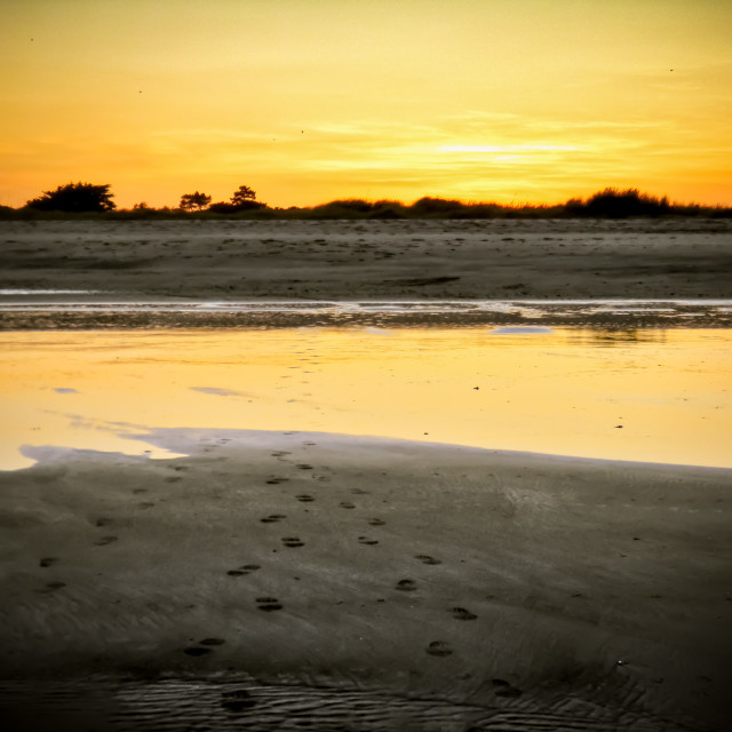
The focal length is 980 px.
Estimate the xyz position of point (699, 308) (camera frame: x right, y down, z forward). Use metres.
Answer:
(5.70, -0.99, 16.81)

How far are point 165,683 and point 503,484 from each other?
7.86 ft

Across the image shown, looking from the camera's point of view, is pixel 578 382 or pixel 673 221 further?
pixel 673 221

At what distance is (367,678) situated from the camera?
9.19 ft

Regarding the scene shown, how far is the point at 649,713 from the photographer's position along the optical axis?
8.65 ft

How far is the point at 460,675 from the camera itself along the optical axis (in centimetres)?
281

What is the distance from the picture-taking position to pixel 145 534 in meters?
3.98

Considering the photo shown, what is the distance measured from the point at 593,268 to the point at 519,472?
61.0 feet

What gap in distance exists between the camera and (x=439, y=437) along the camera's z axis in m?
5.94

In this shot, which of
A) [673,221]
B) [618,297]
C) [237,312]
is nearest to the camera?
[237,312]

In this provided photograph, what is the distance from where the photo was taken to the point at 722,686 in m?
2.76

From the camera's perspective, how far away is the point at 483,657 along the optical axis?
2.92 meters

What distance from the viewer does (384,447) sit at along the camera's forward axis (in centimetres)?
562

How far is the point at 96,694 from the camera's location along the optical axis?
8.91 feet

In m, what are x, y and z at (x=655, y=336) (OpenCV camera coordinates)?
(3.51, -0.35, 11.91)

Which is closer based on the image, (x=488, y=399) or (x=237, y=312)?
(x=488, y=399)

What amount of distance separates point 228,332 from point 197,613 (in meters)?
9.38

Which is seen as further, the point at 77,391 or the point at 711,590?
the point at 77,391

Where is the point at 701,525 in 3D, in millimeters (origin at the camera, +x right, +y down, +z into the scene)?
(1414, 672, 4141)

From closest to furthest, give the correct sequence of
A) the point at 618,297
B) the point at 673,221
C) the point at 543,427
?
the point at 543,427 < the point at 618,297 < the point at 673,221

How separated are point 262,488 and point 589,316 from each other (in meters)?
11.2

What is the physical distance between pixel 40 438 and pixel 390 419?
2.20m

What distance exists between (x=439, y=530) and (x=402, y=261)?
19.8 metres
